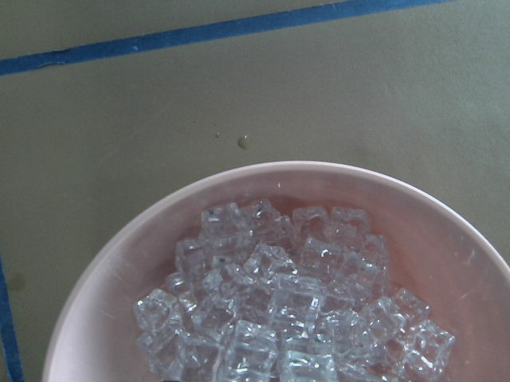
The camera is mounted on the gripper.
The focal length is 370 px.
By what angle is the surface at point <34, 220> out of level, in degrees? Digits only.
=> 0
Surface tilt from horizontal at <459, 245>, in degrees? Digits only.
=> 69
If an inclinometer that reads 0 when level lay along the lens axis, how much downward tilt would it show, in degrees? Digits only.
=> 87
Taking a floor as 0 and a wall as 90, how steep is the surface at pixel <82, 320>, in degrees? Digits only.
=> 81
